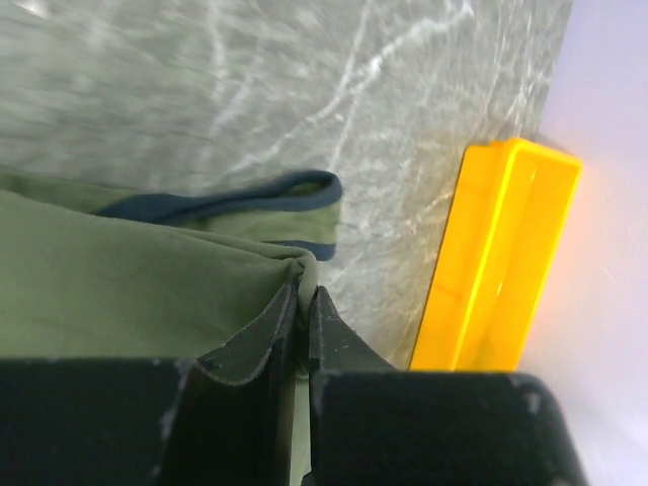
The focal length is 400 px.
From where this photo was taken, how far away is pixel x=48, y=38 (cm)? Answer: about 18.7 cm
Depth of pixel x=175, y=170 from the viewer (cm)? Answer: about 24.6 cm
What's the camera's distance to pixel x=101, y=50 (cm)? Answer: about 20.1 cm
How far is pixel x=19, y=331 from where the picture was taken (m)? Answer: about 0.194 m
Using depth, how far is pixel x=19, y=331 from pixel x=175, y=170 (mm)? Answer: about 119 mm
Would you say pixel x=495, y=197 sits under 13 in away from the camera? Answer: no
